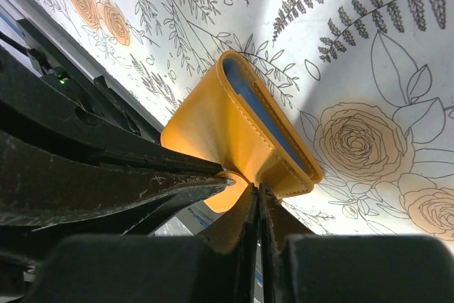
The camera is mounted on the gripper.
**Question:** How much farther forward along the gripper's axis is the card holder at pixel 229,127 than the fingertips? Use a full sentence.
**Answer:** For the fingertips to be even with the card holder at pixel 229,127, the arm must advance 1.4 cm.

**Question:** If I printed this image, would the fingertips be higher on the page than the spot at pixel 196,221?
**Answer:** Yes.

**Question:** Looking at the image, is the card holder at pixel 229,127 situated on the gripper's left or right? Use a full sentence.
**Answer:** With the gripper as reference, the card holder at pixel 229,127 sits to the left.

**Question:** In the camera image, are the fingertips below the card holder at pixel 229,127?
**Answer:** Yes.

